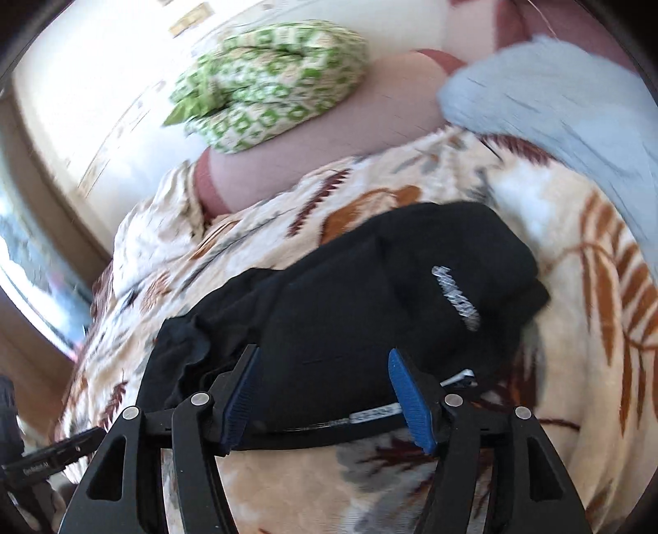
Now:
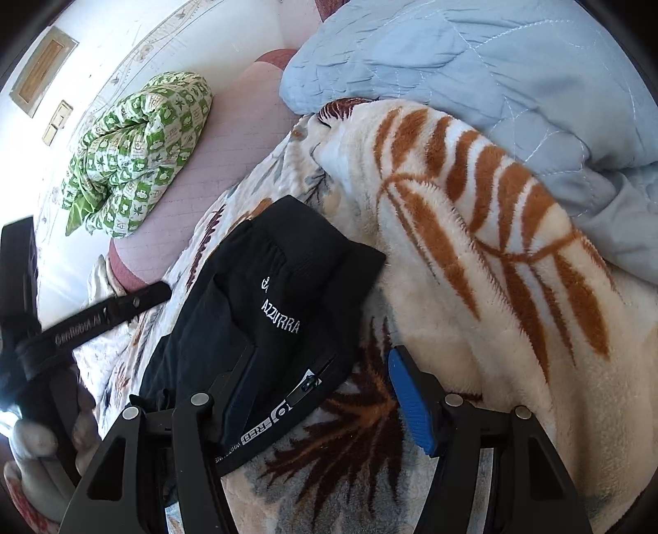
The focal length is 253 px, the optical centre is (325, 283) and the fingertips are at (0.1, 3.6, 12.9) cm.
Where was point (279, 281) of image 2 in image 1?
[478, 281]
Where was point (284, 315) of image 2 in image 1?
[478, 314]
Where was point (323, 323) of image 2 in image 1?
[489, 335]
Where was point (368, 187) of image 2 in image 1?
[559, 238]
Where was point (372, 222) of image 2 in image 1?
[545, 264]
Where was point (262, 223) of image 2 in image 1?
[452, 215]
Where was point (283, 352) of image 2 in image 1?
[447, 345]
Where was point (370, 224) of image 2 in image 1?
[543, 265]
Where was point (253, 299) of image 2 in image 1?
[421, 280]
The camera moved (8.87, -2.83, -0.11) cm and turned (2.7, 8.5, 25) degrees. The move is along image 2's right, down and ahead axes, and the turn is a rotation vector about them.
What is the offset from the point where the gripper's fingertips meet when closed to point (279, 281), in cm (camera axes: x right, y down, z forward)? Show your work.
In image 1: (478, 281)
Lens distortion: too large to triangulate
Estimated depth ≈ 15.0 cm
Right of the camera = (x - centre x) · depth / focal length = (279 - 325) · 15.0 / 253 = -2.7 cm
Down from the camera = (y - centre y) · depth / focal length = (281 - 283) · 15.0 / 253 = -0.1 cm
From the fingertips = (right, down, depth) - fingertips = (-2.7, -0.1, 15.0) - (0.1, 3.6, 12.9) = (-2.8, -3.7, 2.1) cm
If I closed now, would that point be between the fingertips? no
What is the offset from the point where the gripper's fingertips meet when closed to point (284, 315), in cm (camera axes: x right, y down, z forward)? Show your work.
In image 1: (478, 314)
Lens distortion: too large to triangulate
Estimated depth ≈ 13.9 cm
Right of the camera = (x - centre x) · depth / focal length = (284 - 325) · 13.9 / 253 = -2.3 cm
Down from the camera = (y - centre y) · depth / focal length = (315 - 283) · 13.9 / 253 = 1.8 cm
From the fingertips = (right, down, depth) - fingertips = (-2.3, 1.8, 13.9) - (0.1, 3.6, 12.9) = (-2.4, -1.8, 1.0) cm
If I closed now, would that point be between the fingertips? maybe
